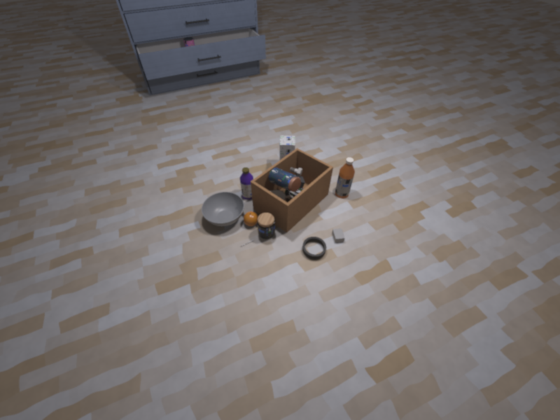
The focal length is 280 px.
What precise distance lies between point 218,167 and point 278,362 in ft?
3.157

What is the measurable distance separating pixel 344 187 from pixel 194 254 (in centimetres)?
70.0

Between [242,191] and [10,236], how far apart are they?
3.187ft

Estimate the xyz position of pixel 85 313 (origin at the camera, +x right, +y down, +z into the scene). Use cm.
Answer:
(-66.0, 35.1, 96.5)

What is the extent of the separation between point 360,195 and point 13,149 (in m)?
1.876

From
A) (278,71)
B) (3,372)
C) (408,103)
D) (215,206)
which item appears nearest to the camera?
(3,372)

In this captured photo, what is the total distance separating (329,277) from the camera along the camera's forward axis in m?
1.057

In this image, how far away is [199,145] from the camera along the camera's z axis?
1.591 meters

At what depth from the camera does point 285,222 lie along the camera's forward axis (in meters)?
1.149

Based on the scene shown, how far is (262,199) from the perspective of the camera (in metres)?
1.172

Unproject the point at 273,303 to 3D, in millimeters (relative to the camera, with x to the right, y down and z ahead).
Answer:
(-23, 326, 990)

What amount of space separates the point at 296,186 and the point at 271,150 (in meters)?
0.495

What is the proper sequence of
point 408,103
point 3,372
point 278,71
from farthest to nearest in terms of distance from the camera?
1. point 278,71
2. point 408,103
3. point 3,372

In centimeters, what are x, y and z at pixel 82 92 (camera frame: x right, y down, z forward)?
(-138.4, -82.1, 198.6)

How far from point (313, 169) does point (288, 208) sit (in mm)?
302

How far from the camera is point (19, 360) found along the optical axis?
869mm

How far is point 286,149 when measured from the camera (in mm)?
1306

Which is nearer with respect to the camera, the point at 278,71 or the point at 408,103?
the point at 408,103

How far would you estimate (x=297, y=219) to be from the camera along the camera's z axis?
47.31 inches

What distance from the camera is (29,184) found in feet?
4.517

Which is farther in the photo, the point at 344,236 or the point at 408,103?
the point at 408,103

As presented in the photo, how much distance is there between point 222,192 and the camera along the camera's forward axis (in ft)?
4.117

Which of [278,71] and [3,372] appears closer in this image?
[3,372]
